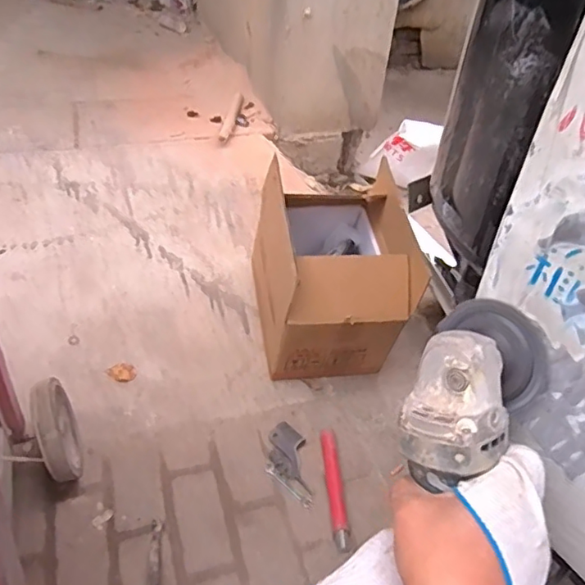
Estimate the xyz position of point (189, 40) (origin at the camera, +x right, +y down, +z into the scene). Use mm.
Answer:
(-429, -1051, 2341)

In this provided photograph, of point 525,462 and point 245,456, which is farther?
point 245,456

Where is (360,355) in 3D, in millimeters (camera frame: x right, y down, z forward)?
(144, 136, 1195)

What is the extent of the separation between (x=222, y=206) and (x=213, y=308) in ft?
1.142

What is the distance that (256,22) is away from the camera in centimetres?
177.4

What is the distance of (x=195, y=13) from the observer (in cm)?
258.5

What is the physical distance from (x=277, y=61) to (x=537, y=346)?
1.415m

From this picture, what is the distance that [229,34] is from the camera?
2.147 meters

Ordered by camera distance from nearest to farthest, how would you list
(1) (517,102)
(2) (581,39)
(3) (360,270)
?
(2) (581,39), (1) (517,102), (3) (360,270)

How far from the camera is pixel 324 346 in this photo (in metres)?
1.147

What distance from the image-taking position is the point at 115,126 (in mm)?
1701

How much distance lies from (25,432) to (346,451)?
601 mm

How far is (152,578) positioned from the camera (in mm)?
889

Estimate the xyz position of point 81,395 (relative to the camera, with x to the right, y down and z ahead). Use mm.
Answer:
(-435, 212, 1156)

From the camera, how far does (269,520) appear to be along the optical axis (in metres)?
1.000

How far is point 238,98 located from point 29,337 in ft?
3.456

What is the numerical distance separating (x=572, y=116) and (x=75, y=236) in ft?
4.175

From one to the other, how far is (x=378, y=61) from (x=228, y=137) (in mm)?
524

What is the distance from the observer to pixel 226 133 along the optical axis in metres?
1.680

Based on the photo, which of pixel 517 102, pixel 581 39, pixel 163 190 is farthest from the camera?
pixel 163 190

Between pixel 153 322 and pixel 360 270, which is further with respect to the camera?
pixel 153 322

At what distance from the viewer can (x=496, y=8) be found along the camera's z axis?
1.340 ft

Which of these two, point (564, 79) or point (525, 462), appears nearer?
point (564, 79)
